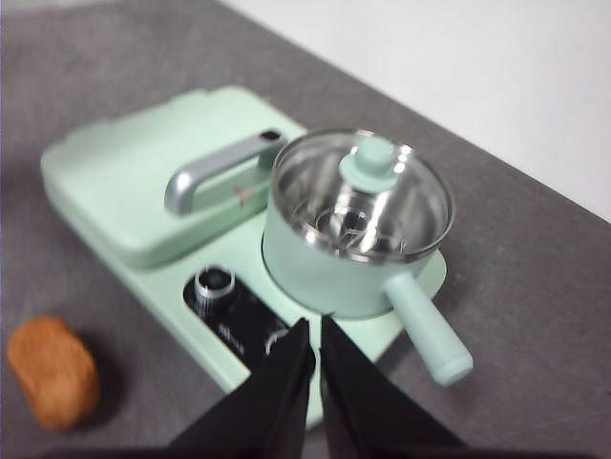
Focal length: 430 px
**Question:** The potato — real length?
**Answer:** 9.0 centimetres

